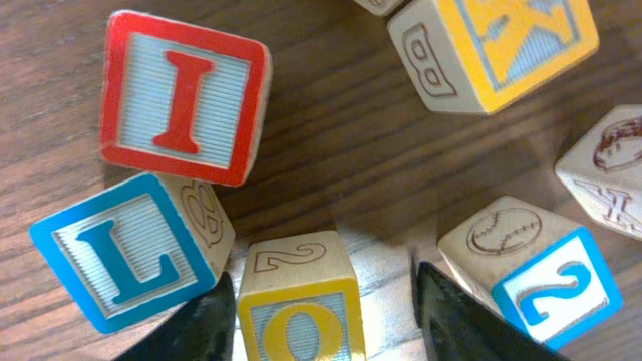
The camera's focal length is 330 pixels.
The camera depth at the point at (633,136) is 9.3 centimetres.
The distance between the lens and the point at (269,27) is 9.1 centimetres.
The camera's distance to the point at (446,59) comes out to 7.3 centimetres.
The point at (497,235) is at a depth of 9.6 centimetres.
